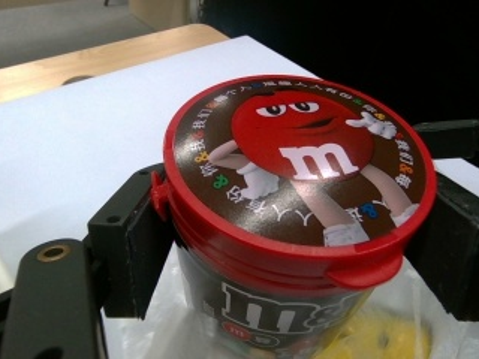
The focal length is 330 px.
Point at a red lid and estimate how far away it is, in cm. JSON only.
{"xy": [300, 163], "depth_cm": 7.8}
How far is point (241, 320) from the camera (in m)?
0.09
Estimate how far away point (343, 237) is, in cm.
6.5
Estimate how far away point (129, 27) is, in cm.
191.4
